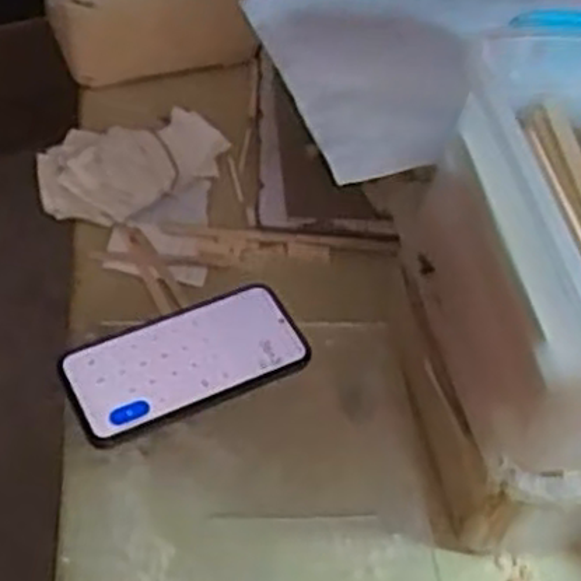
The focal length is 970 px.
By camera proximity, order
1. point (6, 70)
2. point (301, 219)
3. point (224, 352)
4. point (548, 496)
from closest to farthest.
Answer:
1. point (548, 496)
2. point (224, 352)
3. point (301, 219)
4. point (6, 70)

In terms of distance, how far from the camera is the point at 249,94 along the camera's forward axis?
3.321 ft

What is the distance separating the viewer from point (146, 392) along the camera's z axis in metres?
0.65

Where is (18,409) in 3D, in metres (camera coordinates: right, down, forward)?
(-0.504, 0.220, 1.797)

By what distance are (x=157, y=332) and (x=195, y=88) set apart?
0.43 metres

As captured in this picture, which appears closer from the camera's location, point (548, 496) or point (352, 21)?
point (548, 496)

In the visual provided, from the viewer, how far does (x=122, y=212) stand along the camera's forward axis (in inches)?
34.01

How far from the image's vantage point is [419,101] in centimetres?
74.8

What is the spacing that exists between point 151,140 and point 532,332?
1.540 feet

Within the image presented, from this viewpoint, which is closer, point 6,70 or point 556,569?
point 556,569

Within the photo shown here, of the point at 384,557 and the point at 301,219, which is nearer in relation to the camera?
the point at 384,557

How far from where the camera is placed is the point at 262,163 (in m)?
0.93

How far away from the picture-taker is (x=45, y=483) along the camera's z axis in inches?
69.99

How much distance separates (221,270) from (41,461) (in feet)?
3.46

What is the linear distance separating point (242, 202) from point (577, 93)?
0.35 m

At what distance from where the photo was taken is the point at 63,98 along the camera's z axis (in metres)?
1.65

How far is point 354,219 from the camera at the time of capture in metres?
0.91

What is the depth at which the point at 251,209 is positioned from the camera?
925mm

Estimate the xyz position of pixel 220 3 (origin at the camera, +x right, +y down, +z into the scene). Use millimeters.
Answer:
(-72, -295, 985)

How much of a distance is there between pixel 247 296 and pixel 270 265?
0.555 ft

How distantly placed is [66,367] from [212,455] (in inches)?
5.67

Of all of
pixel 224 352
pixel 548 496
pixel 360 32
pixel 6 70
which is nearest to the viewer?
pixel 548 496

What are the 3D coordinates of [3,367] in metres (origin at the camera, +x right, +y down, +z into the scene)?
(-0.533, 0.143, 1.796)
